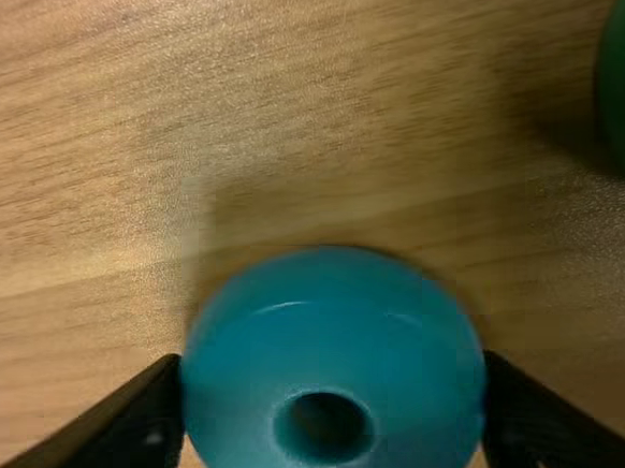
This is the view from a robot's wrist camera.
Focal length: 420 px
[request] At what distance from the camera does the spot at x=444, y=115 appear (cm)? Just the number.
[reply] 7.6
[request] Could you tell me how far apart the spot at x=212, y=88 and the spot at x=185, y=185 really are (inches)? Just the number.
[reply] 0.8
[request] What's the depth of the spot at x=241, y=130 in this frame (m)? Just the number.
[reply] 0.080
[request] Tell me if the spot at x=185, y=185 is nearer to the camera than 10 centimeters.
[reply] Yes
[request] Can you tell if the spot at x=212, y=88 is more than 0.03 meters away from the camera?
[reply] Yes
